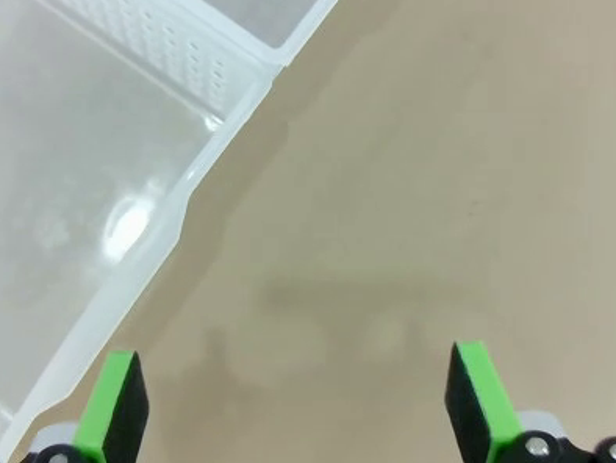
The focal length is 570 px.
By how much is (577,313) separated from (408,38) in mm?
178

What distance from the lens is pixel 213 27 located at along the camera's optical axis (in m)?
0.201

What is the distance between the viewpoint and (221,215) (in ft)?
0.890

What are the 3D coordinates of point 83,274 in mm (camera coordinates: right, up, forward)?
(-108, -22, 259)

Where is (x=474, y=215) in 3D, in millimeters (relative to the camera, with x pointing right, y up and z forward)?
(87, 8, 288)

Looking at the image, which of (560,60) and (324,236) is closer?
(324,236)

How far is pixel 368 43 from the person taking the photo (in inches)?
11.22

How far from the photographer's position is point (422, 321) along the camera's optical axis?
0.281m

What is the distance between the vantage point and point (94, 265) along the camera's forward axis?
260mm

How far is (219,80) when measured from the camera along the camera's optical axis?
234 millimetres

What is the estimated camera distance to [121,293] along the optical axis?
193mm

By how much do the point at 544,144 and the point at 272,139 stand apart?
0.493 feet

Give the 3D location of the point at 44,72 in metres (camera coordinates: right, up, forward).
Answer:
(-0.134, 0.080, 0.261)

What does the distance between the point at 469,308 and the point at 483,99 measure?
0.112 meters

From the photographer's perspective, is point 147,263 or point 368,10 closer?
point 147,263

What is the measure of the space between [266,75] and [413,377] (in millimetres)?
166

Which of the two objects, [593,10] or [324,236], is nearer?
[324,236]

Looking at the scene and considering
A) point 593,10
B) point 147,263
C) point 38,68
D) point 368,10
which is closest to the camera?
point 147,263

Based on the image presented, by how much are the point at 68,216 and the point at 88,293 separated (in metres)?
0.039

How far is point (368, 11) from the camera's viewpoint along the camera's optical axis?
28.6cm

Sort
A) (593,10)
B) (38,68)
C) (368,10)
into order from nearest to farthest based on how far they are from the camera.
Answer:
(38,68) < (368,10) < (593,10)

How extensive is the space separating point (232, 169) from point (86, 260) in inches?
3.29

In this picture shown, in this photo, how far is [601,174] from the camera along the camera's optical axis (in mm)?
300
